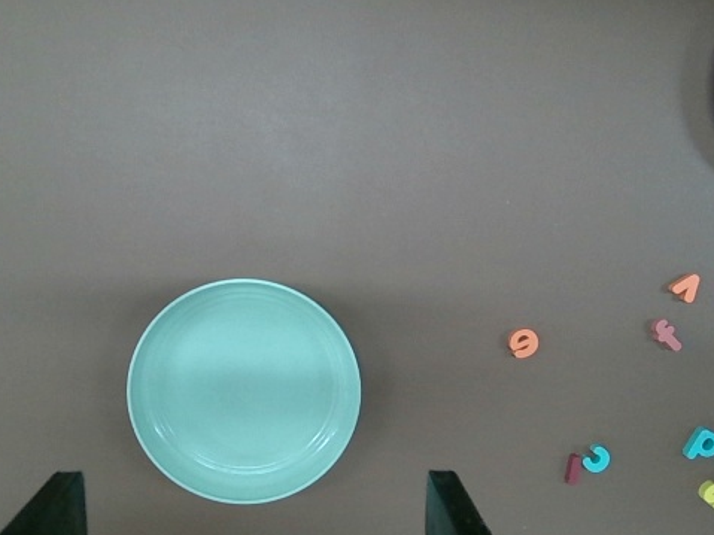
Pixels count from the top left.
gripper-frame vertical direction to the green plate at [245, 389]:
down
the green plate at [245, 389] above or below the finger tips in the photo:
above
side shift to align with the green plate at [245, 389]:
left by 3.3 cm
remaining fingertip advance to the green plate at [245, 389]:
34.3 cm
